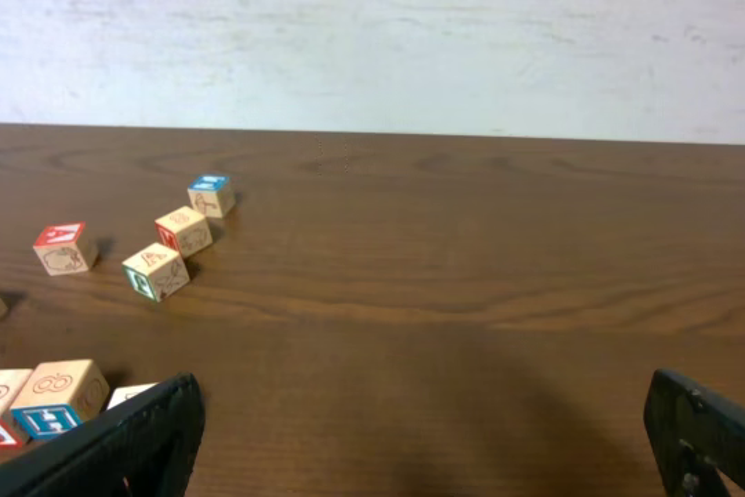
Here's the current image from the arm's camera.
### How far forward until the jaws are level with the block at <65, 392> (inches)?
4.4

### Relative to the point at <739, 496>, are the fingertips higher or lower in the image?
higher

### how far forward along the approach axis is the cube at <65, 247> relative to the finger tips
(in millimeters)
244

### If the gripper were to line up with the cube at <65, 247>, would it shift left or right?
left

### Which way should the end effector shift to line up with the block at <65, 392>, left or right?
left

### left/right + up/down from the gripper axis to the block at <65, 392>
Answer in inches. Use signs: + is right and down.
(-7.5, 3.9)

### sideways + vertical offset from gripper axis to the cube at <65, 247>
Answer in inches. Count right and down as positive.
(-10.9, 2.9)

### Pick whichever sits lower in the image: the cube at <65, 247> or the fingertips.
the fingertips

